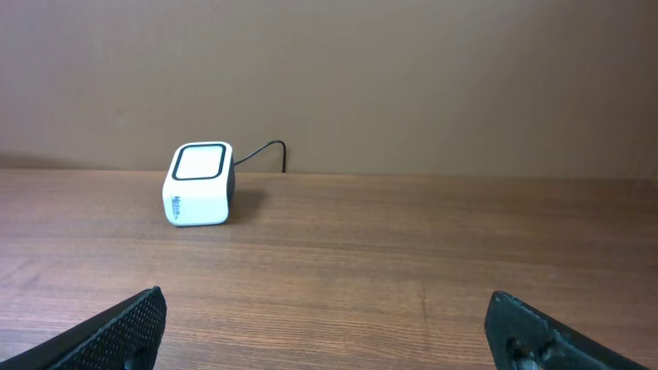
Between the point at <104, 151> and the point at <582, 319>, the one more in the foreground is the point at <582, 319>.
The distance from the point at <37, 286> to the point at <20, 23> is 486 millimetres.
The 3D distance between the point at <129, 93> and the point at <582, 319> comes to 739 millimetres.
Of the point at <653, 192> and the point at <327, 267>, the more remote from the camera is the point at <653, 192>.
